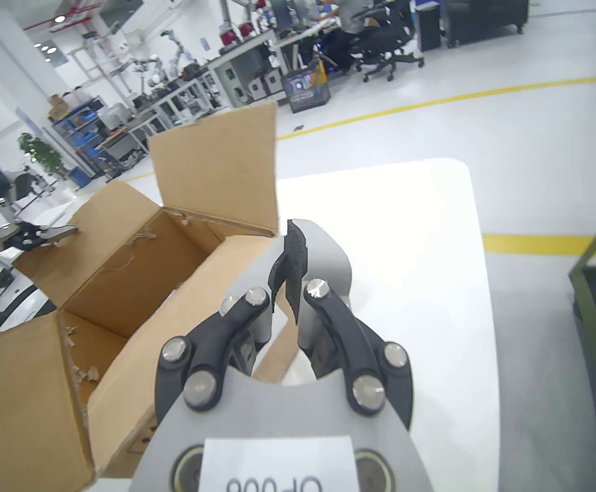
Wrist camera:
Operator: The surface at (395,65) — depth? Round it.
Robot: ~241cm
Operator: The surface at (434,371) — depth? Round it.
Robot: ~23cm
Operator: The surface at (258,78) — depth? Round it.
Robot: ~300cm
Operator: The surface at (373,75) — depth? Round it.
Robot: ~256cm
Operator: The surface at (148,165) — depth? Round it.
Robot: ~391cm
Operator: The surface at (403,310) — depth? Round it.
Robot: ~28cm
